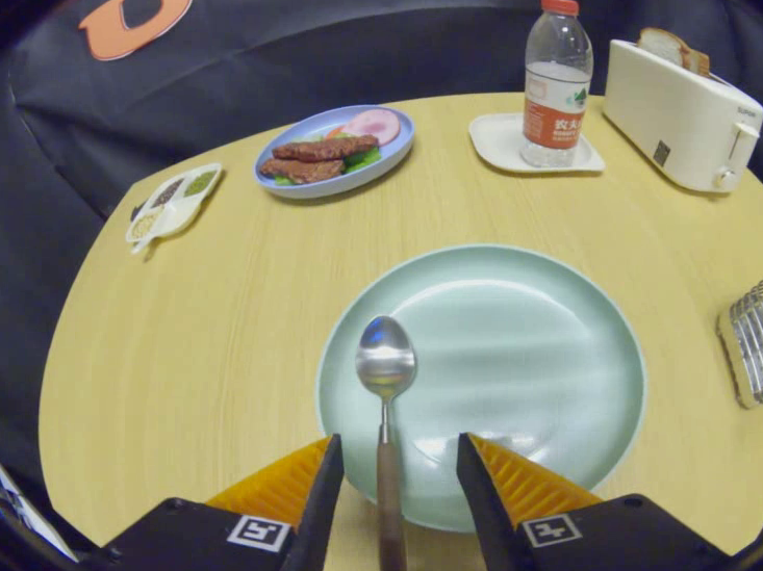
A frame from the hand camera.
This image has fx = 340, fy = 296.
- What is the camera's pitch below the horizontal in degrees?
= 56
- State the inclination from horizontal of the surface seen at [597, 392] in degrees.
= 11
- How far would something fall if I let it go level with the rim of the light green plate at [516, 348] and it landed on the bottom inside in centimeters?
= 2.2
